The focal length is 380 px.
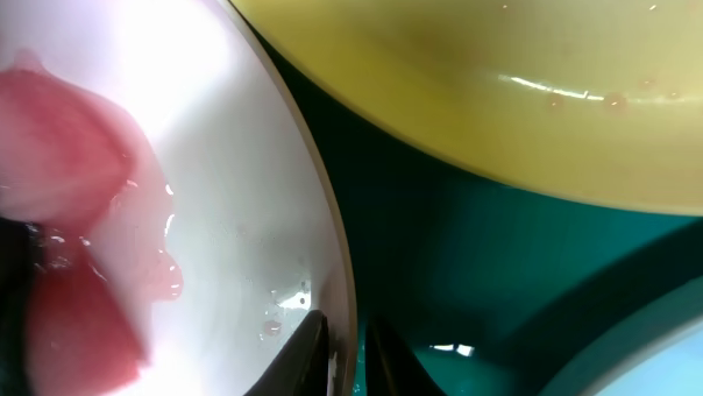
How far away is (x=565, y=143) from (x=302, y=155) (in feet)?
0.20

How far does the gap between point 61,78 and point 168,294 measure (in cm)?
6.8

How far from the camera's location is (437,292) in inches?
3.94

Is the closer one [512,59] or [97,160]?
[512,59]

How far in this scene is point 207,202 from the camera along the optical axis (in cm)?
10.3

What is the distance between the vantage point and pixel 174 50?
9.2 centimetres

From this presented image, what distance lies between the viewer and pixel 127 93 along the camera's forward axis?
0.327ft

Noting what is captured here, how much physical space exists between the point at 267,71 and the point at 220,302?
0.07 m

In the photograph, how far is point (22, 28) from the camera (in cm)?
9.9

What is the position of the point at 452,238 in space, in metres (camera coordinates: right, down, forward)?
(0.025, 0.010, 0.096)

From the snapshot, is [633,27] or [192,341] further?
[192,341]

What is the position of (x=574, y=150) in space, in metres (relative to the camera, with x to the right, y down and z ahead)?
(0.048, -0.010, 0.082)

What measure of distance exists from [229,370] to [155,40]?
9.4 centimetres

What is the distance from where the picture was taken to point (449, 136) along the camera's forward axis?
8.7cm

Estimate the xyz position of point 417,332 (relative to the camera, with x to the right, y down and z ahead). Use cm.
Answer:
(1.8, 3.7, 10.4)

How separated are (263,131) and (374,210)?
3.4cm

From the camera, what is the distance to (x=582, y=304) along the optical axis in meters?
0.09

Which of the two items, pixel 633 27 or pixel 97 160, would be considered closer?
pixel 633 27

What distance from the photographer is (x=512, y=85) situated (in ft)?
0.28

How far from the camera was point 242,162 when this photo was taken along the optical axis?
0.10 meters

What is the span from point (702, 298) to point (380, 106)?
0.08 m
